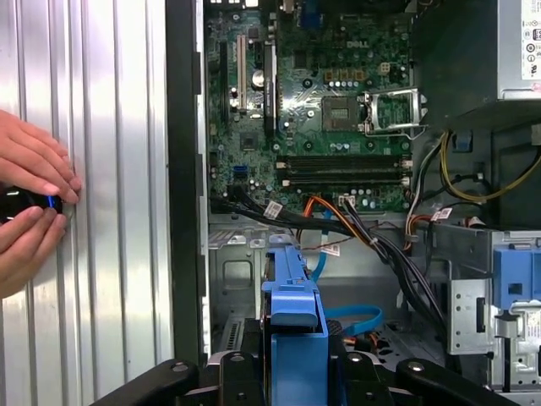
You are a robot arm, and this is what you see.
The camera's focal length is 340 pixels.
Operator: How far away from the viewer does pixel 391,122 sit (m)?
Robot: Approximately 0.406m.
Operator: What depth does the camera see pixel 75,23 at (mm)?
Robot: Approximately 415mm.
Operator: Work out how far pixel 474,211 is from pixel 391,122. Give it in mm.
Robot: Approximately 151mm.
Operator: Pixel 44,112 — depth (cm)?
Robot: Approximately 41.8cm.
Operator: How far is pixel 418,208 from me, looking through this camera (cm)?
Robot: Approximately 41.8cm.
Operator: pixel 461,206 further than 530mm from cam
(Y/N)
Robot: N.
